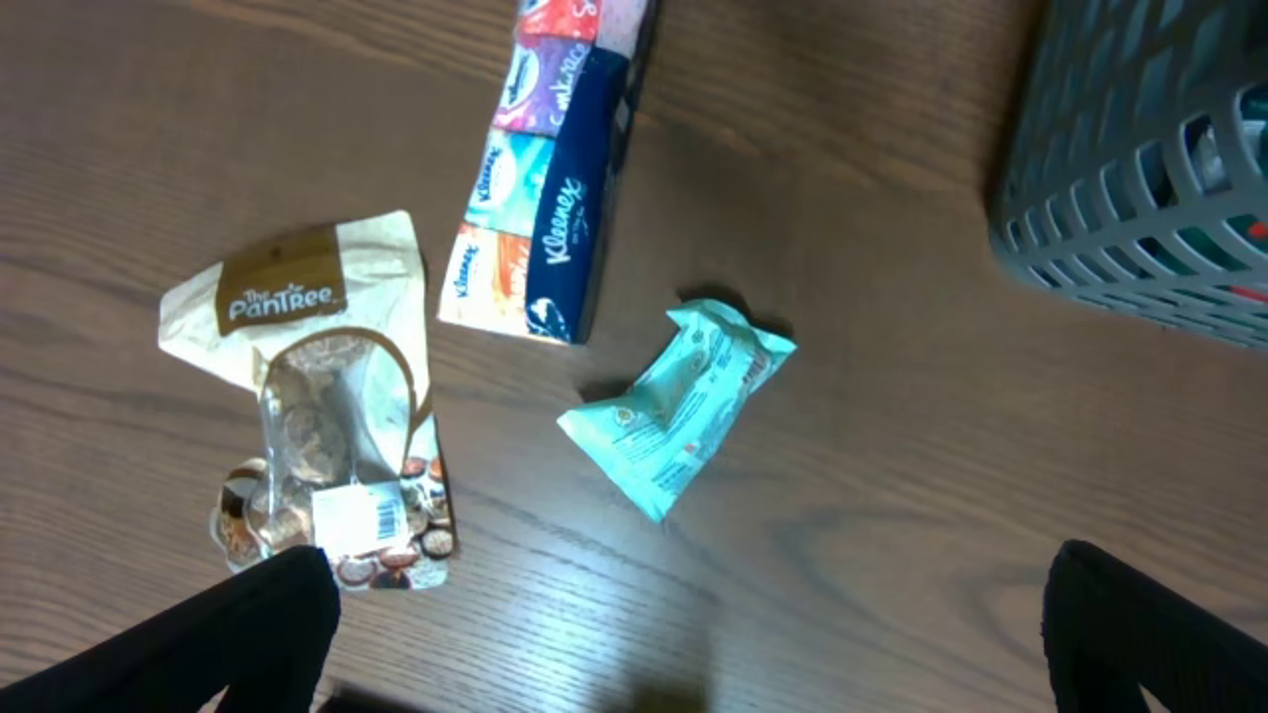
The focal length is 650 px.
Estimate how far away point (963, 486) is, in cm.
37.9
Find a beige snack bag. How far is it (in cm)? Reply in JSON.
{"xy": [298, 319], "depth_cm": 35.7}
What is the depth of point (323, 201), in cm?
40.1
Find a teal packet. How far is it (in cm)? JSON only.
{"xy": [648, 432], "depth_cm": 34.6}
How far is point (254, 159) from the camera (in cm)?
40.4
